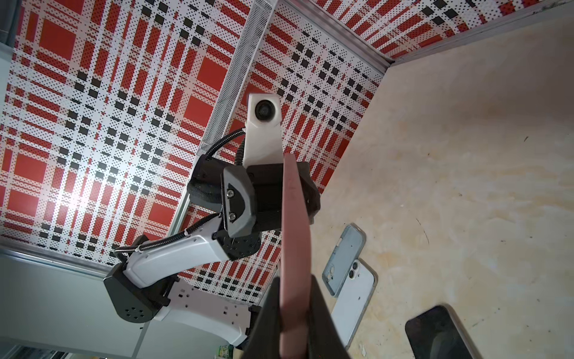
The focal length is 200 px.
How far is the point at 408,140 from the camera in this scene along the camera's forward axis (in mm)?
434

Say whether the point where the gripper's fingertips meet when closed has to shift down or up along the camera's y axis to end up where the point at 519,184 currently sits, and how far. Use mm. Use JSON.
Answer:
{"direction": "up", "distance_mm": 41}

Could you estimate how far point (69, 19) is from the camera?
1.724ft

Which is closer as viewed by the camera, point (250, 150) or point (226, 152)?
point (250, 150)

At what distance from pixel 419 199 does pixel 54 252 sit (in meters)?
1.091

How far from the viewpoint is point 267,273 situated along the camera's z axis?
0.841 metres

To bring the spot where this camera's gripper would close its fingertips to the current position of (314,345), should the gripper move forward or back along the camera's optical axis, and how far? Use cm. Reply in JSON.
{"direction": "back", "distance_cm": 3.3}

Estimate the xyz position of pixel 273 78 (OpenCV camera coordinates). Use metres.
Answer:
(-0.053, -0.292, 0.647)

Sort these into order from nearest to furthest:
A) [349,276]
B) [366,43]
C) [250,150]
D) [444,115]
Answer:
1. [250,150]
2. [444,115]
3. [349,276]
4. [366,43]

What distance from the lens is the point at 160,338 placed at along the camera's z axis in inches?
34.21

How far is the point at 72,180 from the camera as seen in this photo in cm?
62.8

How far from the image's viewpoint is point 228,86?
0.593 meters

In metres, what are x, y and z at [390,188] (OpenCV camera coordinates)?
(0.214, 0.026, 0.431)

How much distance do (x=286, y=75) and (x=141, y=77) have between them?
0.430m

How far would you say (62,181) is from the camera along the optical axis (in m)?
0.624

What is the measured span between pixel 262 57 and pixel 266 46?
3.2 cm

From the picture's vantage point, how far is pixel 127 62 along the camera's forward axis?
0.571 m

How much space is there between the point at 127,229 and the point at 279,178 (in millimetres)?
748

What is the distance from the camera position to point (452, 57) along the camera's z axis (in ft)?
1.357

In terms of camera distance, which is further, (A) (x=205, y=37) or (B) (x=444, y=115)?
(A) (x=205, y=37)

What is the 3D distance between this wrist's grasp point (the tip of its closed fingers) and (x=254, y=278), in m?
0.837

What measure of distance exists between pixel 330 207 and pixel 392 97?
340mm

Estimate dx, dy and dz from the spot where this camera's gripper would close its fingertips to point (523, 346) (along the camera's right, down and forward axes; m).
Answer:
(0.228, 0.106, 0.101)

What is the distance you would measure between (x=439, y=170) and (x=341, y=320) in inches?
12.81

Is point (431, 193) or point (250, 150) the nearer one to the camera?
point (250, 150)

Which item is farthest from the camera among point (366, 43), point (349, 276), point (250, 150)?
point (366, 43)

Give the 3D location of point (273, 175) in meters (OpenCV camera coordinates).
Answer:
(-0.019, 0.000, 0.223)
